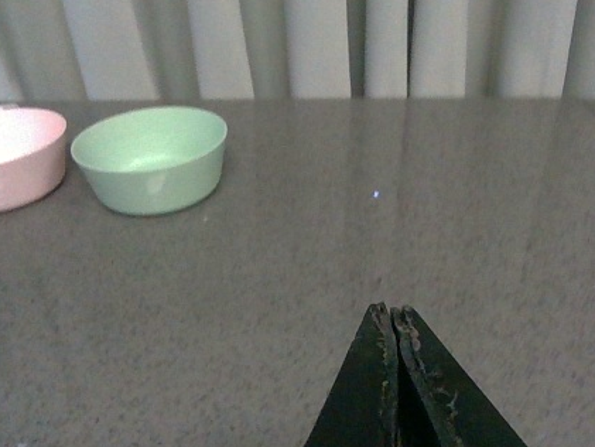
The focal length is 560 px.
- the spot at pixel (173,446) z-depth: 27 cm
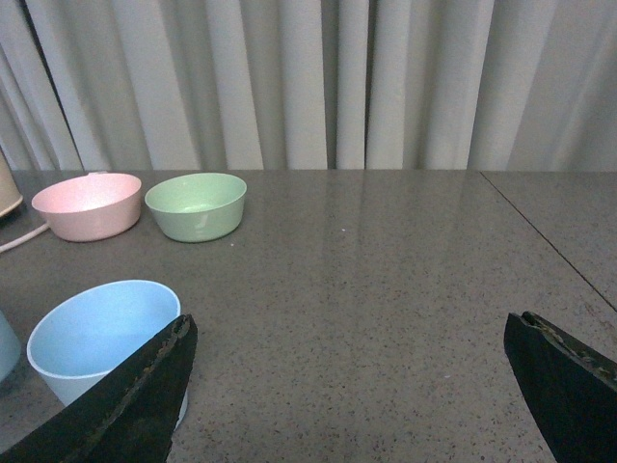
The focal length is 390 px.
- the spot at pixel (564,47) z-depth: 57 cm
